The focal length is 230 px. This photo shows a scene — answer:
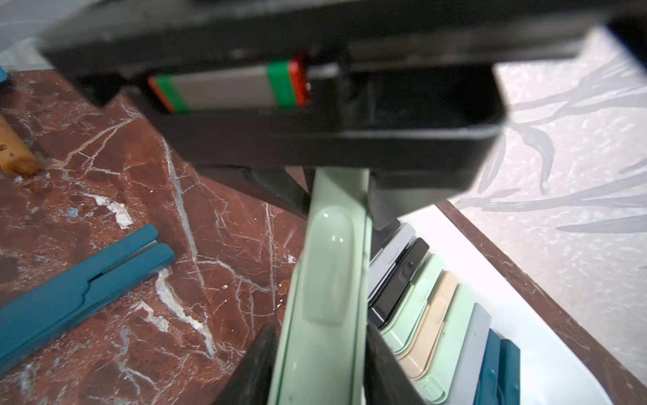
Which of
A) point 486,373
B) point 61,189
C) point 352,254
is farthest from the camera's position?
point 486,373

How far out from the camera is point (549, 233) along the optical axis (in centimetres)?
43.3

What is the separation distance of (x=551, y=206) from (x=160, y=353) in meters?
0.616

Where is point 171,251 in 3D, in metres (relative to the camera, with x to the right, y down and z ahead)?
(-0.135, 0.042, 0.213)

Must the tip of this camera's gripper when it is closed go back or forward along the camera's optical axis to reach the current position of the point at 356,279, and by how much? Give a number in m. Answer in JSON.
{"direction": "back", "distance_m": 0.025}

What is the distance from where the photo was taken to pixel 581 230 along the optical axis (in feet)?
1.326

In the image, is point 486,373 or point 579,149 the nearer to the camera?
point 486,373

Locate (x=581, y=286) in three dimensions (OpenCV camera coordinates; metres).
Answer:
(0.512, 0.148, 0.438)

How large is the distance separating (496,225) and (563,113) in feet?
0.700

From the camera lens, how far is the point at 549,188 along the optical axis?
0.407m

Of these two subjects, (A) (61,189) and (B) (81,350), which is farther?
(A) (61,189)

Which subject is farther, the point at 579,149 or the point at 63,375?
the point at 579,149

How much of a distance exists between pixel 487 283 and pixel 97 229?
459 mm

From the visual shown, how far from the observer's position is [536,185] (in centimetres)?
41.6

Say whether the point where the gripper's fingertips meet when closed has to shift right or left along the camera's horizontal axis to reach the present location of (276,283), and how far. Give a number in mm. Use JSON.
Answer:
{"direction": "left", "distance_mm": 45}

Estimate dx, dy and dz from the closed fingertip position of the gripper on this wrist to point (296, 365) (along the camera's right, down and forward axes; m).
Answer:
(-0.006, -0.008, -0.031)

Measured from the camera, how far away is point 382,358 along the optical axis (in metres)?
0.073

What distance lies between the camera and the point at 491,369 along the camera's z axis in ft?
0.873

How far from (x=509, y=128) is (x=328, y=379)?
514 millimetres

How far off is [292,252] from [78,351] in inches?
7.68

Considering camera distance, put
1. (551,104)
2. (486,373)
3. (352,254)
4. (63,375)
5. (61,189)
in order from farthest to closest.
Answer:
(551,104), (486,373), (61,189), (63,375), (352,254)

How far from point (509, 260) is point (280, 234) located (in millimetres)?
477

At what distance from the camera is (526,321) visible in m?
0.293

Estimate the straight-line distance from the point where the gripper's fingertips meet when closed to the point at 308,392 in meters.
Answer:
0.032

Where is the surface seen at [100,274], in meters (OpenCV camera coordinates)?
(-0.174, 0.053, 0.183)

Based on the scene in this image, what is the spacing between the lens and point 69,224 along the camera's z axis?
0.693 feet

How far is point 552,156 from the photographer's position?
38.8 cm
